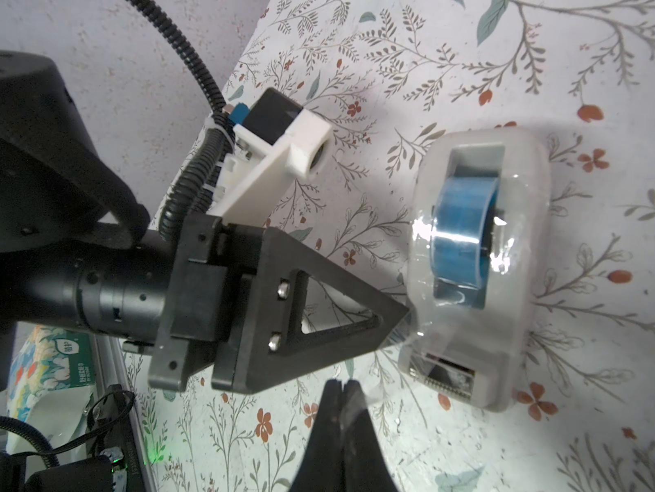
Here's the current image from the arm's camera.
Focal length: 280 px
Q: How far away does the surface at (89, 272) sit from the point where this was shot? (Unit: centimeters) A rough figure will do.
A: approx. 14 centimeters
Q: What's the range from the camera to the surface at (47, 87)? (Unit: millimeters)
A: approx. 100 millimeters
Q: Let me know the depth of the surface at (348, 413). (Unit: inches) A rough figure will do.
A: approx. 3 inches
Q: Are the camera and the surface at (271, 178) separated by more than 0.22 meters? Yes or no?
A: no
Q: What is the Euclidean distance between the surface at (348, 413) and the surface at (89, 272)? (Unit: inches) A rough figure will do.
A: approx. 5 inches
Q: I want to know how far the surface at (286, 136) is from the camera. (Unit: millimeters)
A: approx. 156 millimeters
